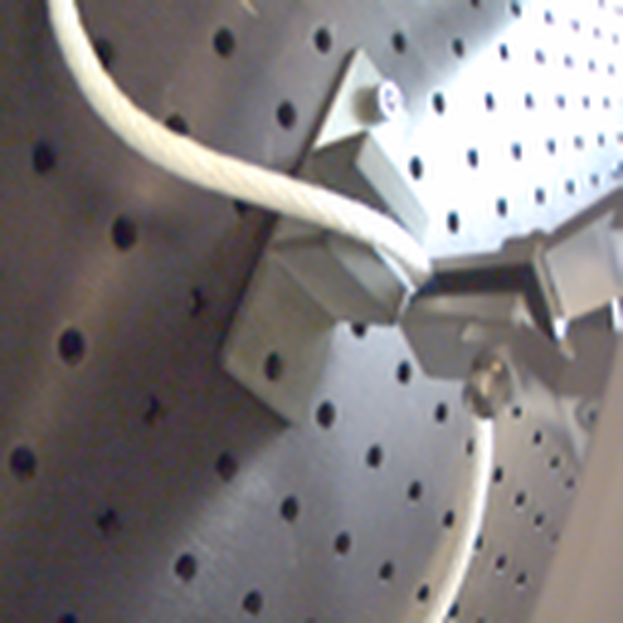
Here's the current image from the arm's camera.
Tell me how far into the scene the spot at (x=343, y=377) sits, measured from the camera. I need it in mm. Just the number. 160
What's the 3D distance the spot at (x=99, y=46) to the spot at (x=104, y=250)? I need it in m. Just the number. 0.040
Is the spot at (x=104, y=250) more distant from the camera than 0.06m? Yes.
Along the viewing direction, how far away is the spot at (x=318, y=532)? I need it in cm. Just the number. 15.6
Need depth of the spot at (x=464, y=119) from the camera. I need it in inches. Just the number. 7.6
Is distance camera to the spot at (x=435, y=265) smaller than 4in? No.
